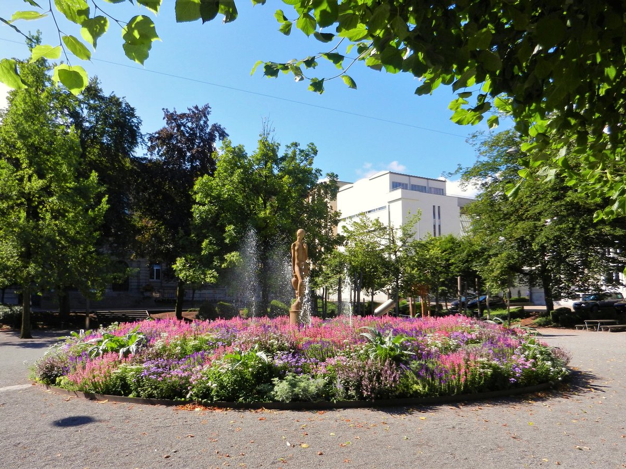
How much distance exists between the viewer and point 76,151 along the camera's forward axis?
2227 centimetres

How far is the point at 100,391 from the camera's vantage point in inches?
312

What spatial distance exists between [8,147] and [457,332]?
68.6 ft

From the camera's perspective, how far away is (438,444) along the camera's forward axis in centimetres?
546

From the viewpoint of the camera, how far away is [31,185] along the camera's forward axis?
798 inches

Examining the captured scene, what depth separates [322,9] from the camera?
10.2ft

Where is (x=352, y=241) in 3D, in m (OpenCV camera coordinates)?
(2.43, 0.40, 28.11)

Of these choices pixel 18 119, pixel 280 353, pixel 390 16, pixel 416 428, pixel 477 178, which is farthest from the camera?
pixel 477 178

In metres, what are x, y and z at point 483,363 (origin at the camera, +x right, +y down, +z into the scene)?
(3.13, 2.36, 8.38)

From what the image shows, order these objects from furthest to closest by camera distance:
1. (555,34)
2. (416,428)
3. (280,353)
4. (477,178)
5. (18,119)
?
(477,178)
(18,119)
(280,353)
(416,428)
(555,34)

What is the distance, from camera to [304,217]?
85.2ft

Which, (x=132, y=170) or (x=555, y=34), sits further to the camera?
(x=132, y=170)

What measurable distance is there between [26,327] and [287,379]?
59.1 ft

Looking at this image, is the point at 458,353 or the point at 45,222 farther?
the point at 45,222

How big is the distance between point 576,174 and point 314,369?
5.31 metres

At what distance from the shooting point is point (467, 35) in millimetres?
3417

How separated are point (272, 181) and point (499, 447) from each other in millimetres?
21523

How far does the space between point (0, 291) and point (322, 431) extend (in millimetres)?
45642

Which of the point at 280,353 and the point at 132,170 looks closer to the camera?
the point at 280,353

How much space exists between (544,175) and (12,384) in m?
10.6

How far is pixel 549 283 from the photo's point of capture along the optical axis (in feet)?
95.8

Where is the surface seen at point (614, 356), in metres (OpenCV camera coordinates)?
(8.76, 3.56, 13.30)

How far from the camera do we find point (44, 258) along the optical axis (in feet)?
65.1
